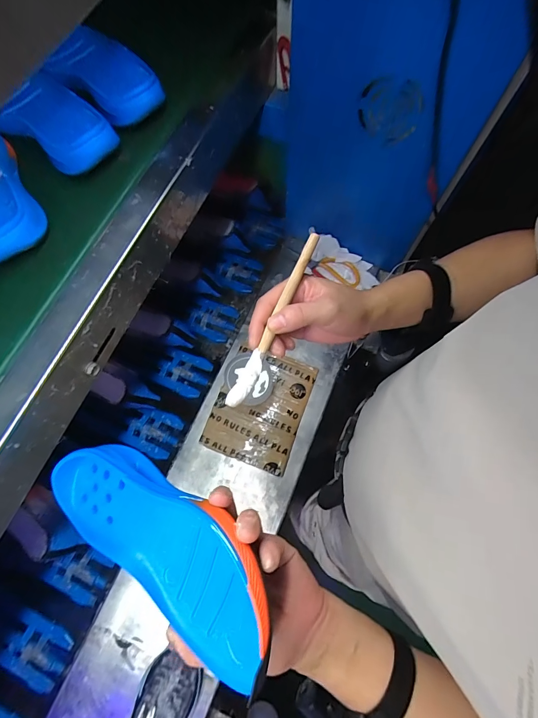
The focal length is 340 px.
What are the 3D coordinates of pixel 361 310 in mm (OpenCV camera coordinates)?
(91, -48, 331)

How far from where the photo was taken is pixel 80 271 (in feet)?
1.199

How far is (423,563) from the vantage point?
10.07 inches

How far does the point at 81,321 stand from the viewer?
349 millimetres

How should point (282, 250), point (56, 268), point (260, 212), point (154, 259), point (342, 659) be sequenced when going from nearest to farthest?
point (342, 659) → point (56, 268) → point (154, 259) → point (282, 250) → point (260, 212)

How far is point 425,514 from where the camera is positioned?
266 mm

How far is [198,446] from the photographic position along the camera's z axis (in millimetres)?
689

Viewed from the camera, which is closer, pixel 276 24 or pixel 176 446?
pixel 276 24

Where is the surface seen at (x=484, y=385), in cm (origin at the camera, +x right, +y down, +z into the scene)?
(16.6, 2.0, 26.0)

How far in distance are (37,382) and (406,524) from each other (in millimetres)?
360

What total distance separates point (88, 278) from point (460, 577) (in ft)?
1.382

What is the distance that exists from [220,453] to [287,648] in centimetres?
42.5

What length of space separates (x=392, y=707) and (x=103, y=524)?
0.289 metres

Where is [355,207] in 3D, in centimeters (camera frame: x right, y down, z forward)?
(18.8, -33.1, 73.9)

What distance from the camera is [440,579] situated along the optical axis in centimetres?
24.0

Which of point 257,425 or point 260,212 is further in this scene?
point 260,212

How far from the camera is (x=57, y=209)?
39.4cm

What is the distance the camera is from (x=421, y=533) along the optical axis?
0.265 metres

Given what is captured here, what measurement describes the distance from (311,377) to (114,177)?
49.7 centimetres

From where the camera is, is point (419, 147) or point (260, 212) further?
point (260, 212)

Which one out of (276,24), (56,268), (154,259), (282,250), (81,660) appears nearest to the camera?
(56,268)

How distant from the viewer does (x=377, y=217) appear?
774mm

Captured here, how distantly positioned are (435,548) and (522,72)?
0.558 meters
